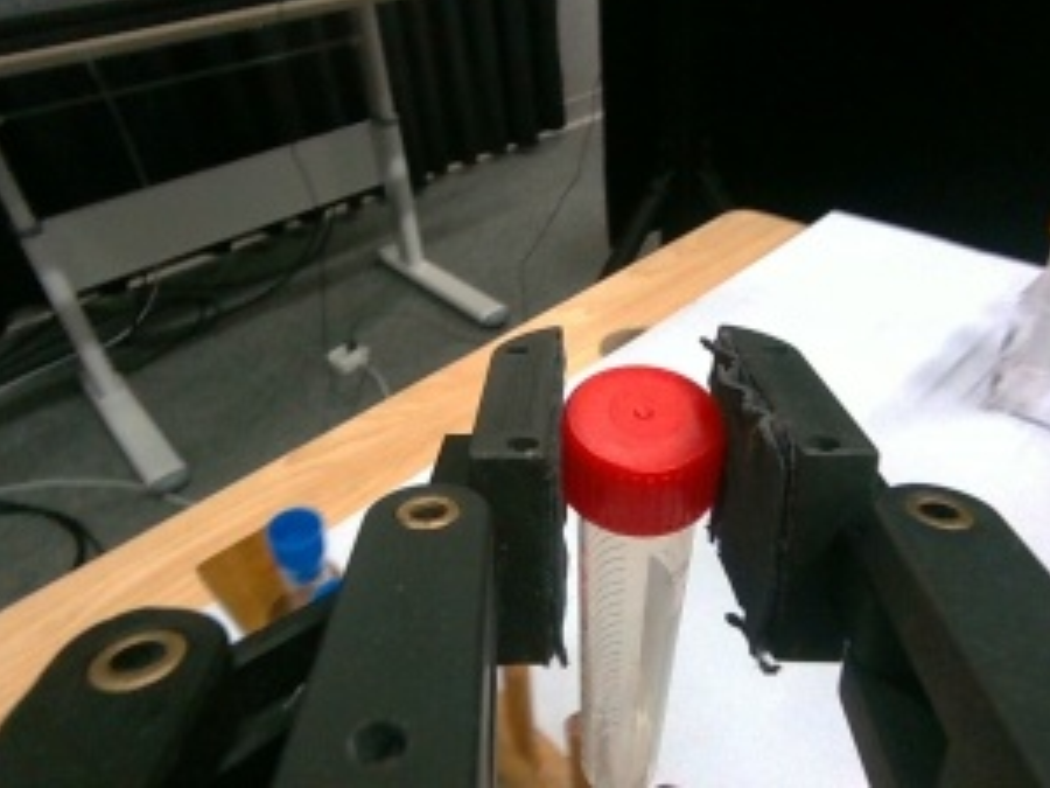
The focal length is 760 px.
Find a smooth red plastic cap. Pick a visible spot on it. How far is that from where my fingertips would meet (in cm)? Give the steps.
Where the fingertips would meet: at (636, 412), depth: about 11.2 cm
Smooth red plastic cap: at (642, 418), depth: about 8.6 cm
Ahead = object depth - fingertip depth = 8.6 - 11.2 = -2.6 cm
Right of the fingertips: about -0.2 cm
Down from the fingertips: about -0.1 cm
Distance = sqrt(ahead^2 + right^2 + down^2) = sqrt((-2.6)^2 + (-0.2)^2 + (-0.1)^2) = 2.6 cm
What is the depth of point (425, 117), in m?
2.32
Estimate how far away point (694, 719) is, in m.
0.29
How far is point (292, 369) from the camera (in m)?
1.63
